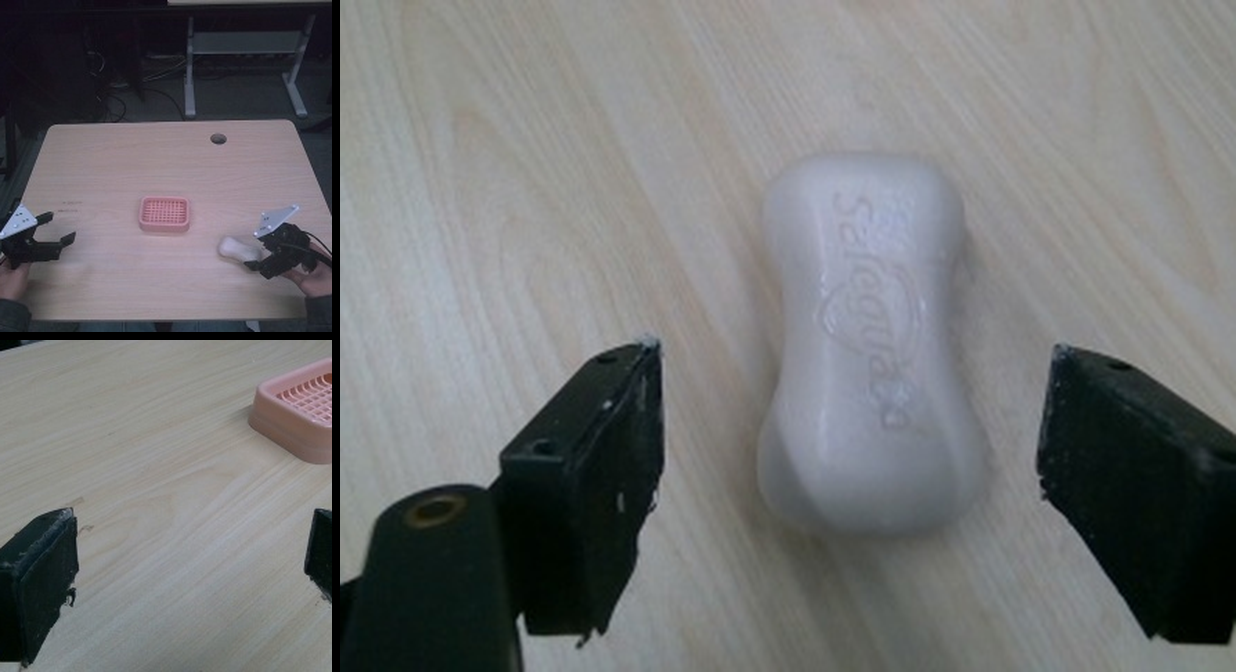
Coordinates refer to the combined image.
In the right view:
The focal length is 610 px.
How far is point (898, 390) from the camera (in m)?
0.13
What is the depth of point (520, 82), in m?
0.18
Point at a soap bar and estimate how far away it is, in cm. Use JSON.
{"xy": [867, 342], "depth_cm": 13.2}
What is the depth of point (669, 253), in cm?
16.7
